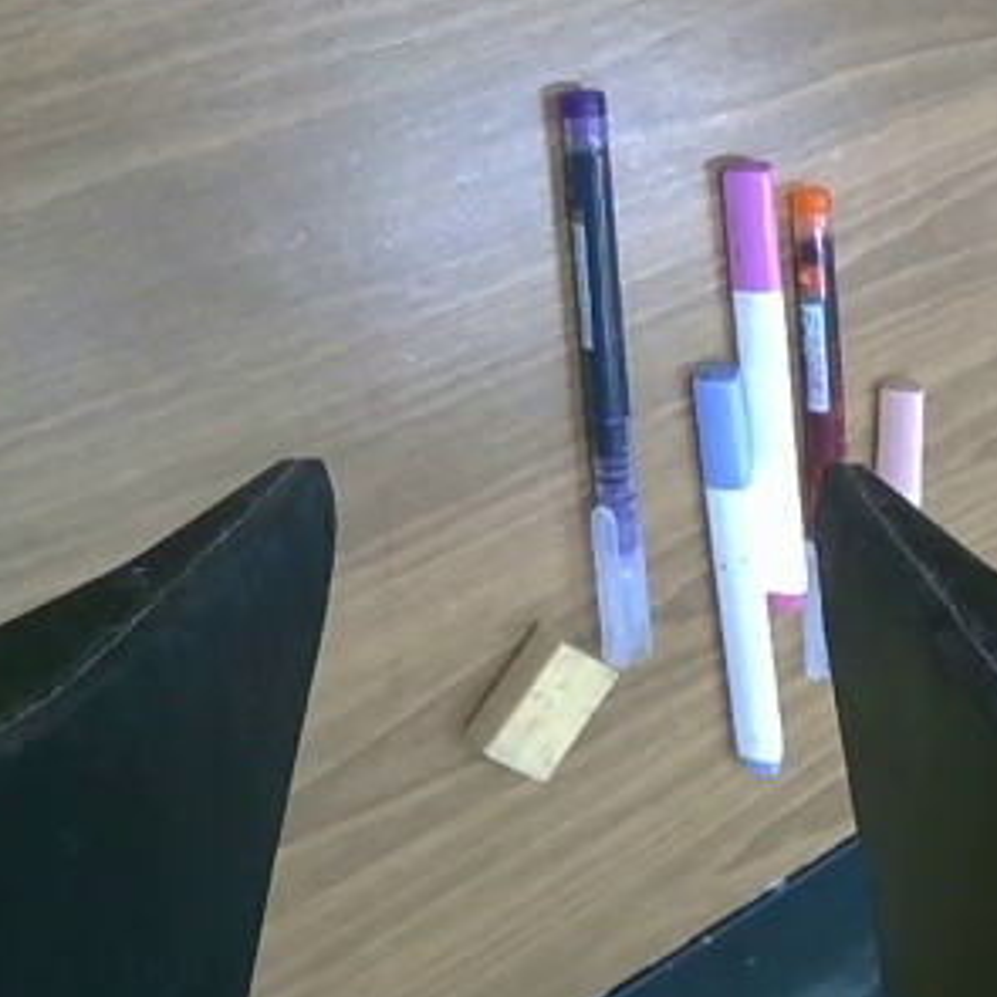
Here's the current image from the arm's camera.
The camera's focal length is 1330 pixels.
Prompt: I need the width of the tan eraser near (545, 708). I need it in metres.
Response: 0.033

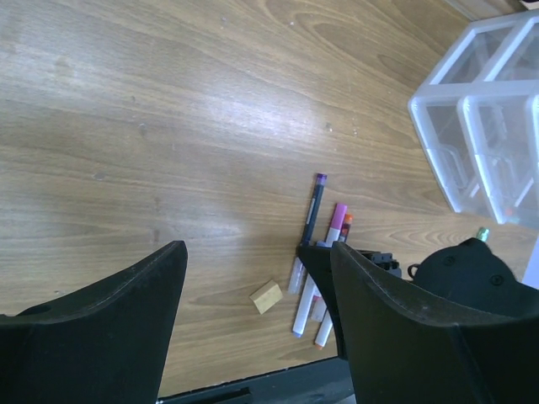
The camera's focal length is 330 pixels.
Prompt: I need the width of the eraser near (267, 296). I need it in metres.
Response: 0.032

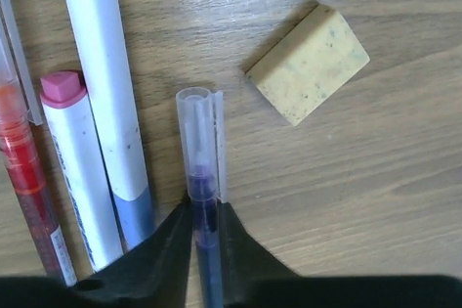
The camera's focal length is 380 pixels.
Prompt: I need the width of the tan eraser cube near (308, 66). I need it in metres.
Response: 0.031

